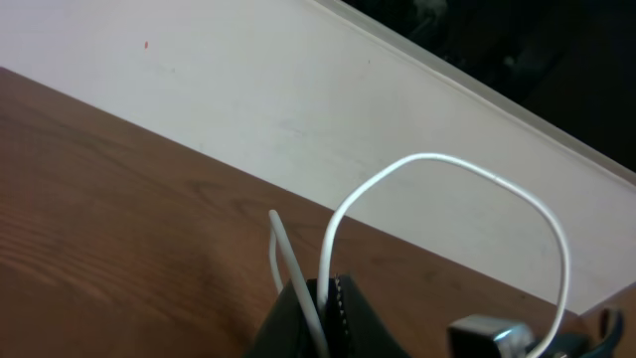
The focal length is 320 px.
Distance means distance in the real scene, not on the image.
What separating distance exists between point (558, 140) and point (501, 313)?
0.405 meters

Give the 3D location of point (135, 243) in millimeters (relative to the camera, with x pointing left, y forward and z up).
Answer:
(265, 458, -91)

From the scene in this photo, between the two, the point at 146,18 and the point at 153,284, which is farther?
the point at 146,18

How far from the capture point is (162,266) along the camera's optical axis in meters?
0.452

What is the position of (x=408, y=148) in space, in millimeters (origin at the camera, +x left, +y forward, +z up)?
(-176, 648, 62)

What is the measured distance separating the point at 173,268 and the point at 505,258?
0.754 meters

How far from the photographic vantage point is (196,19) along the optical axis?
0.534 metres

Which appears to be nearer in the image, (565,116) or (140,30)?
(140,30)

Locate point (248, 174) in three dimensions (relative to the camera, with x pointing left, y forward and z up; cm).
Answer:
(15.5, 69.4, 1.1)

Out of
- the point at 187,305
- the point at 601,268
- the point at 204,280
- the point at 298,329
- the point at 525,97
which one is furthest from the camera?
the point at 601,268

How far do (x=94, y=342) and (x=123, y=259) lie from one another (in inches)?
4.36

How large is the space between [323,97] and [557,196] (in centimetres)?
55.0

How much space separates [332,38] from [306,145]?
208 mm

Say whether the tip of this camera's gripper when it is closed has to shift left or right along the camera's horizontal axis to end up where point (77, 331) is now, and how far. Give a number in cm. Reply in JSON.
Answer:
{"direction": "left", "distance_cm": 26.8}

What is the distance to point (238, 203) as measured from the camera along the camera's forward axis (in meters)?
0.613

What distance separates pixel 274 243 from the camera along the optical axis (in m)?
0.580

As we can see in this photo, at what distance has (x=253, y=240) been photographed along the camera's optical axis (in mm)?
564

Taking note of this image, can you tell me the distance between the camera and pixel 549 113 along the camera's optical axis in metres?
0.688

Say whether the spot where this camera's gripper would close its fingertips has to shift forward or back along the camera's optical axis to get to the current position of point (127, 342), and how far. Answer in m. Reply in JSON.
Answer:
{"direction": "forward", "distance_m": 0.271}

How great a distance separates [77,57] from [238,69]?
0.293 meters

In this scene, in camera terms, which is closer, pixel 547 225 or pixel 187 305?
pixel 187 305

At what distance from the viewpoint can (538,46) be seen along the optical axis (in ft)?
2.085

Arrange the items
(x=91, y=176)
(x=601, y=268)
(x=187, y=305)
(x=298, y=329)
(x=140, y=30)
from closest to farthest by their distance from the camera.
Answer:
(x=298, y=329) → (x=187, y=305) → (x=91, y=176) → (x=140, y=30) → (x=601, y=268)

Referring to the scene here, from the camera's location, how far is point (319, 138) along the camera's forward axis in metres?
0.643

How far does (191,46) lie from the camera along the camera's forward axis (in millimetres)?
558

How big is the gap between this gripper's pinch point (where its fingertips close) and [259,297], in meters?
0.427

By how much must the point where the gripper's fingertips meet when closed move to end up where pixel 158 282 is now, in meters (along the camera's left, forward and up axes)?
(0.218, 0.336, -0.105)
